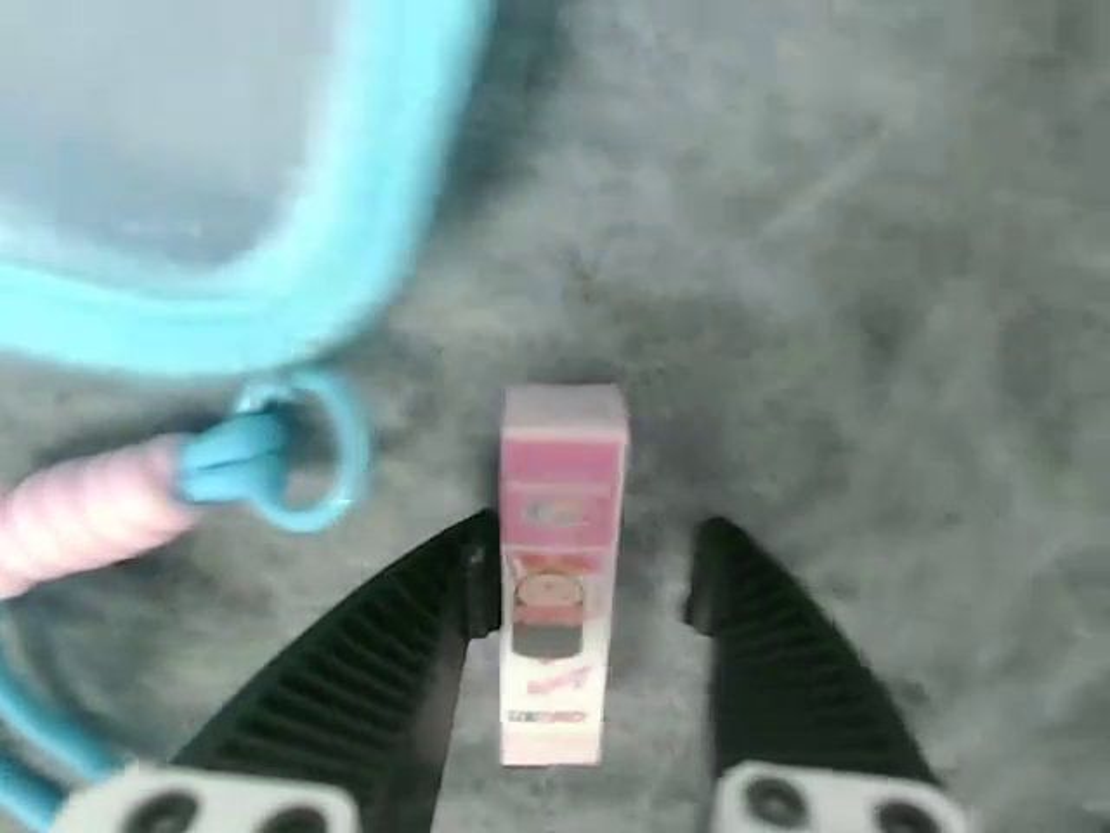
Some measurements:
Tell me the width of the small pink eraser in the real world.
16 millimeters
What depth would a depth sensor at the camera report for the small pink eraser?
112 millimeters
